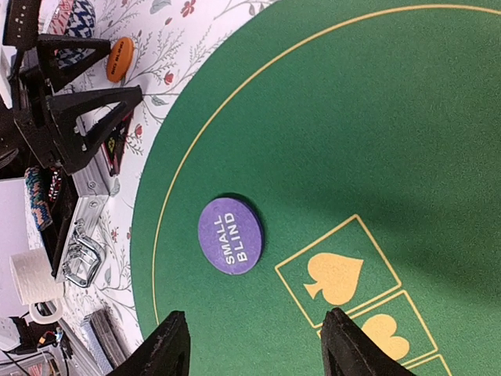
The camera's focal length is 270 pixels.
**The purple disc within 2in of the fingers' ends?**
nope

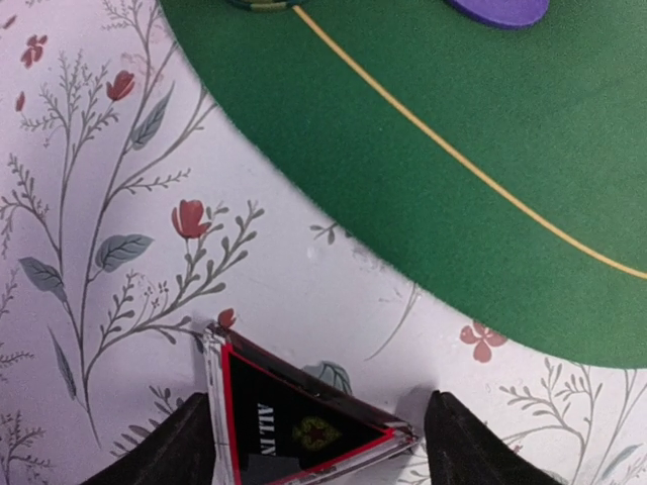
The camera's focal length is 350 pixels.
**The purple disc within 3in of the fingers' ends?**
nope

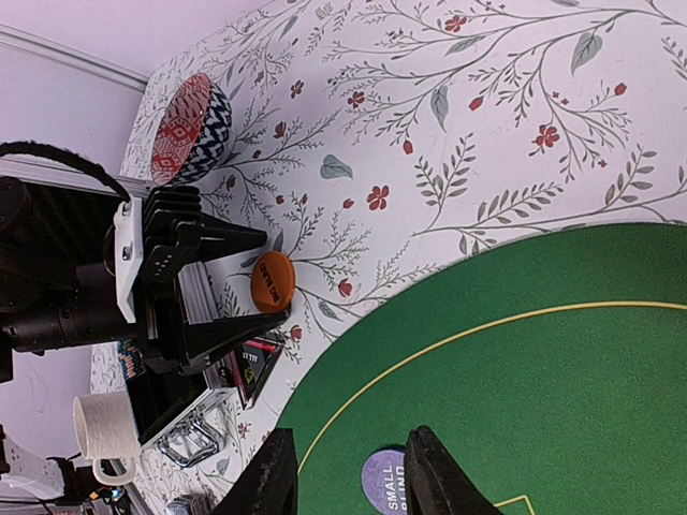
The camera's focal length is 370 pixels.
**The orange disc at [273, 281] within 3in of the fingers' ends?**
nope

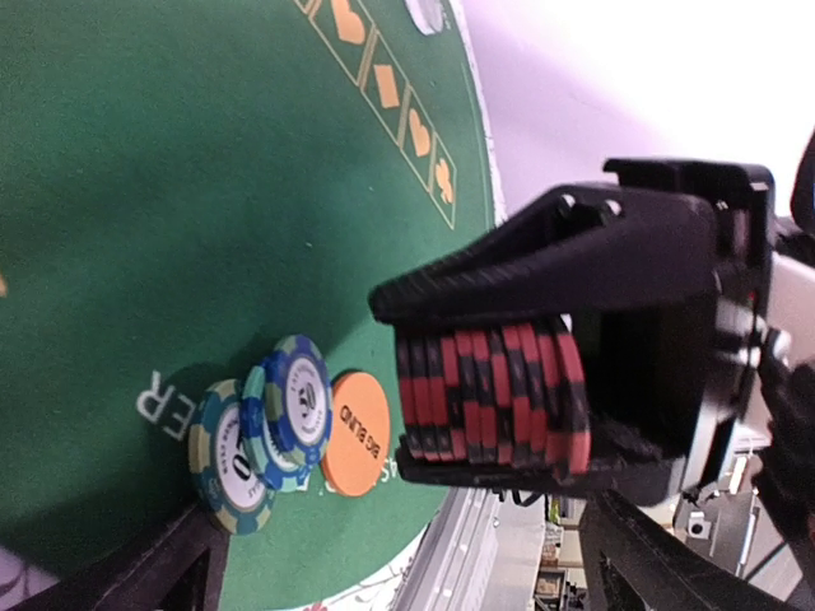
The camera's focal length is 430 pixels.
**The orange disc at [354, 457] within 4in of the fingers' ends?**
yep

